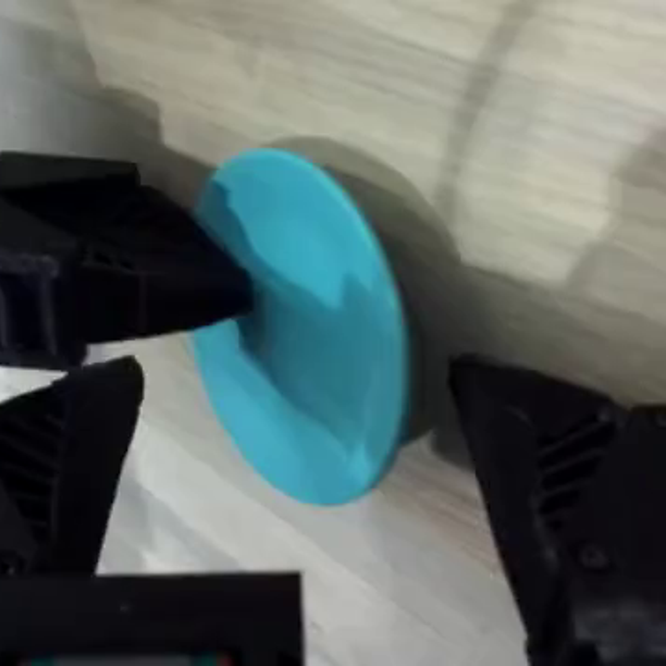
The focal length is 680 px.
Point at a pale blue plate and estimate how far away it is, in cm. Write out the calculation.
Position in the image: (306, 363)
Edges: (301, 158), (301, 500)
Span in the image = 500 - 158 = 342 px
Actual span ≈ 11.1 cm
Distance from the camera = focal length * actual span / span in the image = 680 * 11.1 / 342 = 22.1 cm
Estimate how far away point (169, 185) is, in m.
0.25
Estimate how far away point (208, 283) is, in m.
0.21
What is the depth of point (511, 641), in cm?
23.7
